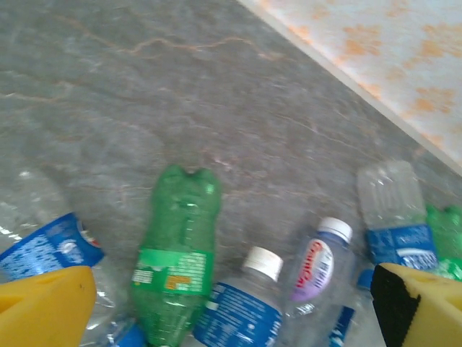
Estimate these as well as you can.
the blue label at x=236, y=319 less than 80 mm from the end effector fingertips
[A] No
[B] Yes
A
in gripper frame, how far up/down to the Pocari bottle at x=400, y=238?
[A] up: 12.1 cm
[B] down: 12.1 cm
B
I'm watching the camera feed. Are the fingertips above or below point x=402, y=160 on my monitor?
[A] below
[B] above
A
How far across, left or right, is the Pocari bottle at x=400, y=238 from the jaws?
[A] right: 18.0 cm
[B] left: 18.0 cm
A
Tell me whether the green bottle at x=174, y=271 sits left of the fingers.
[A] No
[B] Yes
B
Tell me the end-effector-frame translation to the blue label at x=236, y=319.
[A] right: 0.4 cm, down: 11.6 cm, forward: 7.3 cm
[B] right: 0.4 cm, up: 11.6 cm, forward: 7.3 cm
A
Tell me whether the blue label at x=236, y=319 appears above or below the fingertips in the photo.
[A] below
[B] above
A
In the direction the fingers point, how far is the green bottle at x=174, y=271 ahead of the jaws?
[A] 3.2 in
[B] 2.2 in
A
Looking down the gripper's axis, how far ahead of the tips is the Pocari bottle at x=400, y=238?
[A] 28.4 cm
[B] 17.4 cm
B
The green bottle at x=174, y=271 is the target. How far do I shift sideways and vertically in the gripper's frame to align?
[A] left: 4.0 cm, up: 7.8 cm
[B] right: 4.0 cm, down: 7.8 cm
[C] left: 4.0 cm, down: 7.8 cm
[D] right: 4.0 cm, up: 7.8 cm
C
